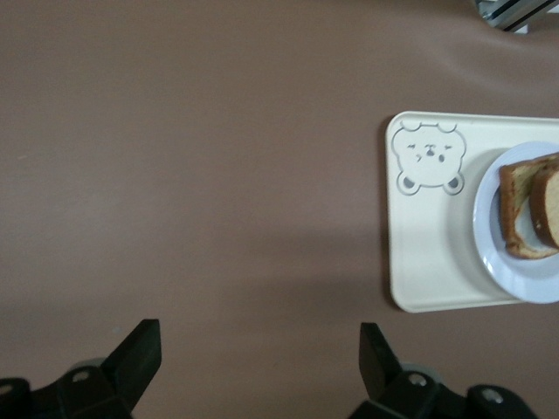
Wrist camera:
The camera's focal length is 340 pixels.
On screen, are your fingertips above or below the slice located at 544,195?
Below.
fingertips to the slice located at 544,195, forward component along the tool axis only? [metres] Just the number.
0.254
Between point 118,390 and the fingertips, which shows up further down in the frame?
Point 118,390.
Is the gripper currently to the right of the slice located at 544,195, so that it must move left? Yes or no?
No.
